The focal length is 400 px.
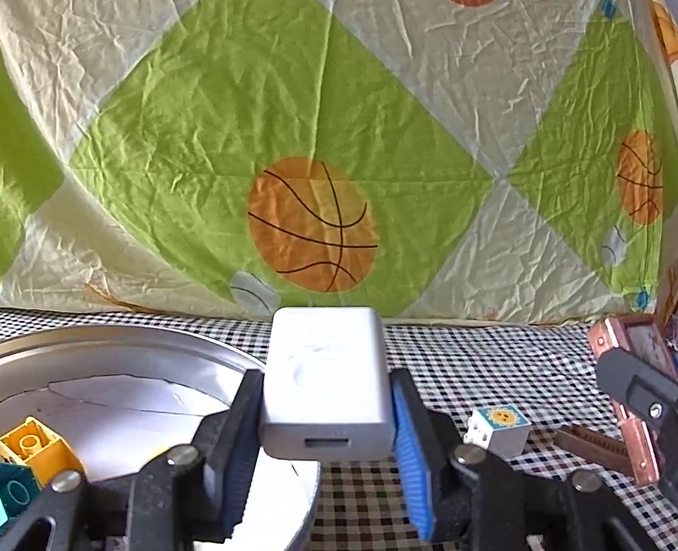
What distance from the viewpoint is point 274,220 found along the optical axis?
0.447 m

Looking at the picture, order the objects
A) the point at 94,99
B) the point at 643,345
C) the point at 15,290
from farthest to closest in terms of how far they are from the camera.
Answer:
the point at 15,290, the point at 94,99, the point at 643,345

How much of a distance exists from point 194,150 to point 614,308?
2.212 ft

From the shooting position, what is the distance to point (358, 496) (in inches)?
8.90

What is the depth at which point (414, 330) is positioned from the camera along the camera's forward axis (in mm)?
522

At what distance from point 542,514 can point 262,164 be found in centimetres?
42.4

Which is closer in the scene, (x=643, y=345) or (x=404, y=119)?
(x=643, y=345)

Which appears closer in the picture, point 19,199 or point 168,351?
point 168,351

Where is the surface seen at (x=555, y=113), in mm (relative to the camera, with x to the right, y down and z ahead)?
(309, -230, 471)

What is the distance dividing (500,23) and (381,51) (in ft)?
0.620

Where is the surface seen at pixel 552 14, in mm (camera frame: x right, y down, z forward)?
(324, -391, 436)

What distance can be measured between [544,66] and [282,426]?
1.895ft

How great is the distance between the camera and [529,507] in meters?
0.065

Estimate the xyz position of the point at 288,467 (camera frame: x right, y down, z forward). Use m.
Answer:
(-0.032, 0.124, 0.234)

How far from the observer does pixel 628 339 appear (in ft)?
0.426

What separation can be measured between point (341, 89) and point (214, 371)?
33.1cm

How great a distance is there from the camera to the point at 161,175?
0.412 metres

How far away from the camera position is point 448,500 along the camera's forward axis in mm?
69

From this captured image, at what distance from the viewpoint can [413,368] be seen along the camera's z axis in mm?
414

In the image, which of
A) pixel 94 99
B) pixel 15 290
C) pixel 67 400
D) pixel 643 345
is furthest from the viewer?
pixel 15 290

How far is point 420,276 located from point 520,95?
0.939 feet

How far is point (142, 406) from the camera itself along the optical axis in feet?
0.903

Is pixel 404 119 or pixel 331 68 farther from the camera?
pixel 404 119
